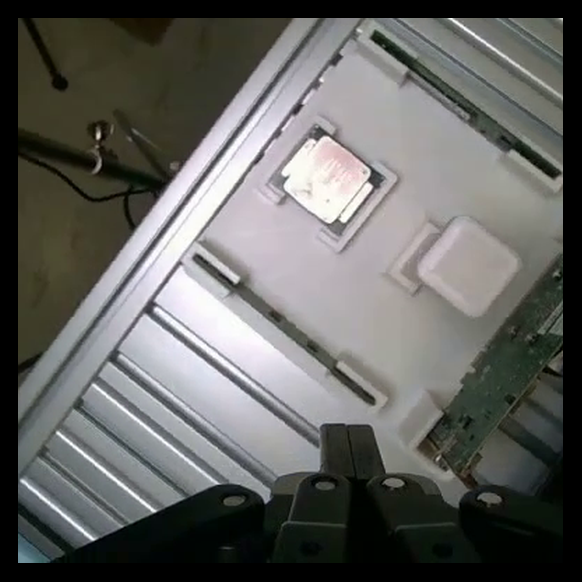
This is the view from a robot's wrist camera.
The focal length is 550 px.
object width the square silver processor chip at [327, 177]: 5 centimetres.
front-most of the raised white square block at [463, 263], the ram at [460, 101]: The raised white square block.
